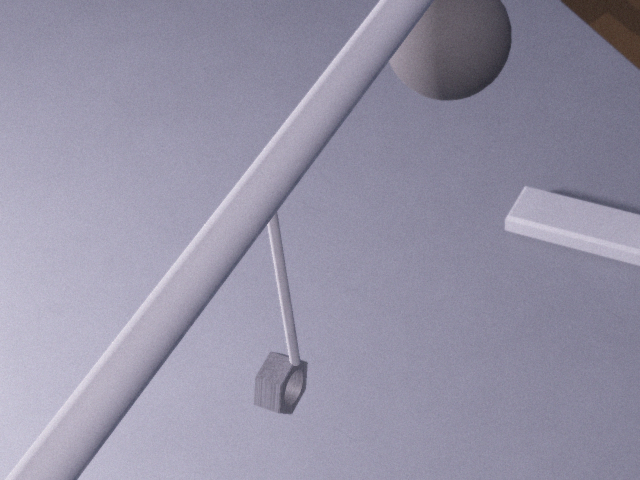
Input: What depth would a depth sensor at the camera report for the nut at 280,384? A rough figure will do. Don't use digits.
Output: Eighteen inches
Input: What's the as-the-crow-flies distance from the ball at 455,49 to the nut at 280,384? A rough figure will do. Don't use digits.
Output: Five inches
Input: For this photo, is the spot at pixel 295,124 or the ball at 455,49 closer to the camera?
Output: The spot at pixel 295,124
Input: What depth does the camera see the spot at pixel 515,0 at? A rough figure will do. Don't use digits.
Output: Forty-one inches
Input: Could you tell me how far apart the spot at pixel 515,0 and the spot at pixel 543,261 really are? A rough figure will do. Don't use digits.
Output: Ten inches
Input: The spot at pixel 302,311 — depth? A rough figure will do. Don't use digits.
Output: Thirty-four inches
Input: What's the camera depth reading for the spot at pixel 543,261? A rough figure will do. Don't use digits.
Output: Thirty-four inches
